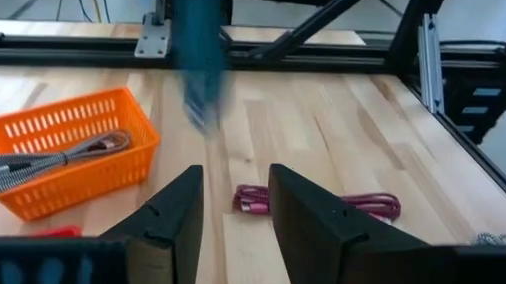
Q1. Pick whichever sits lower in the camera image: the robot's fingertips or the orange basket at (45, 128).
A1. the robot's fingertips

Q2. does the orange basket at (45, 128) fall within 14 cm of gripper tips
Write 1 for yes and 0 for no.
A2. 0

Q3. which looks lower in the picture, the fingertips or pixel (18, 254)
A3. pixel (18, 254)

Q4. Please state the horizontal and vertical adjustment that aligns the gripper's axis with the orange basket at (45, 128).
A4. left: 19.0 cm, down: 7.6 cm

